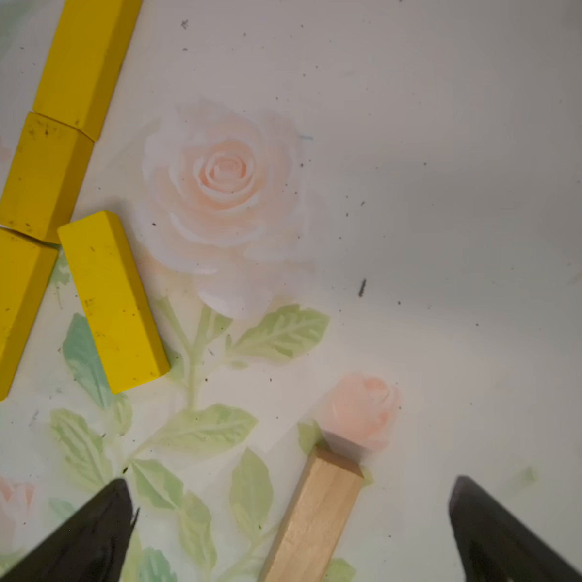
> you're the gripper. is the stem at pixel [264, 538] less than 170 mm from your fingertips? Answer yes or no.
Yes
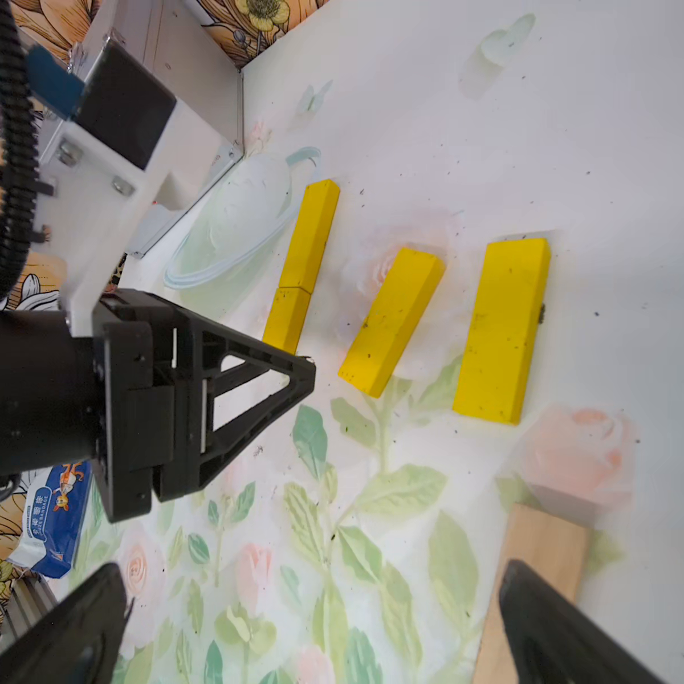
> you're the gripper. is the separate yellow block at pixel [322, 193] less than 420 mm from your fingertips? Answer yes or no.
Yes
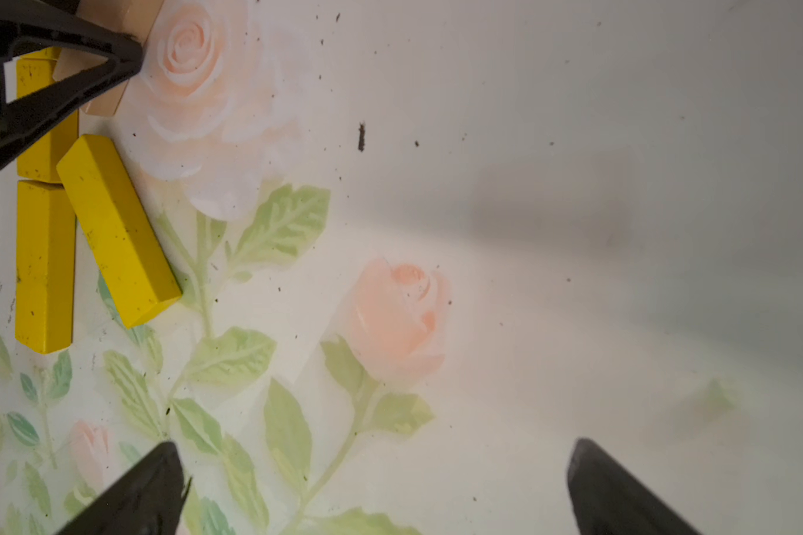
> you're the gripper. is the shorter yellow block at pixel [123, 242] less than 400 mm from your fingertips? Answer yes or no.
Yes
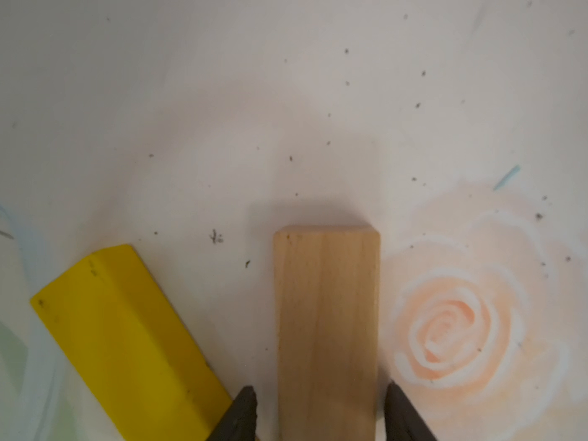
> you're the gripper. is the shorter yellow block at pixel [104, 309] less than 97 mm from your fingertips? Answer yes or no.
Yes
